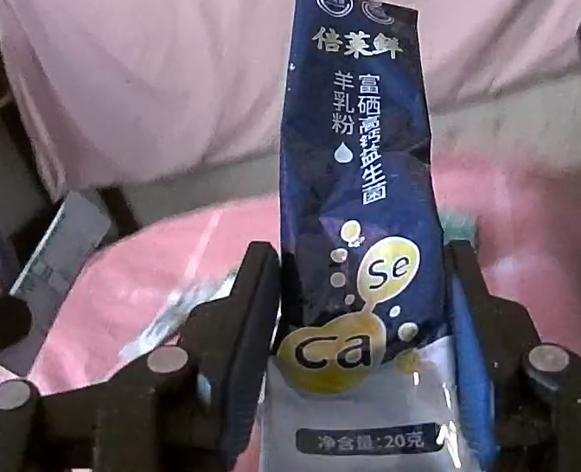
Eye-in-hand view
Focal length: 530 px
> Quick check: how far is the navy sachet @ (360, 181) from the spot at (158, 296), in inches? Digits only.
9.9
> The navy sachet @ (360, 181) or the spot at (207, 15), which one's closer?
navy sachet @ (360, 181)
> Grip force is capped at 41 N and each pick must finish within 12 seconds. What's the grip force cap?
41 N
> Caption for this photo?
A black gripper holds a navy and white packet of goat milk powder.
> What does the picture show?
A navy and silvery-white packet with Chinese text and yellow bubbles reading "Se" and "Ca" is held upright between black gripper fingers, with pink fabric behind it.
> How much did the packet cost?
The photo doesn't show a price, so I can't tell what it cost.
> How far does the spot at (158, 296) lie from the point of view of this shot, in inches? Digits only.
13.7
